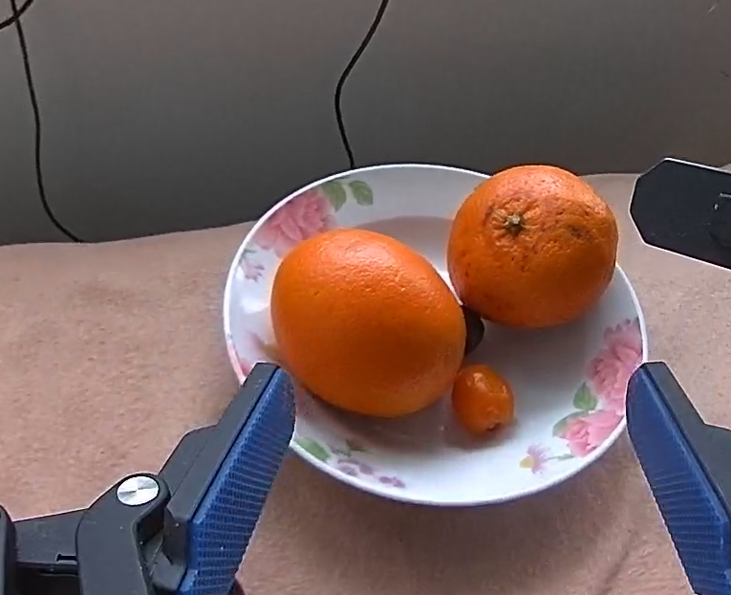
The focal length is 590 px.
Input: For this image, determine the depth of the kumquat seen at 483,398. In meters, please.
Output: The camera is 0.219 m from the kumquat seen at 483,398.
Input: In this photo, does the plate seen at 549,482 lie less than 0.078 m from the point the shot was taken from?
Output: No.
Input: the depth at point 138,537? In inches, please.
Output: Close to 2.9 in.
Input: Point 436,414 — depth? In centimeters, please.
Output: 23.3 cm, roughly.
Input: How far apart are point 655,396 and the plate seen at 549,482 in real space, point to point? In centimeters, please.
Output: Around 10.1 cm, point to point.
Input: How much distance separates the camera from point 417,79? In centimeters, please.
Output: Approximately 42.2 cm.
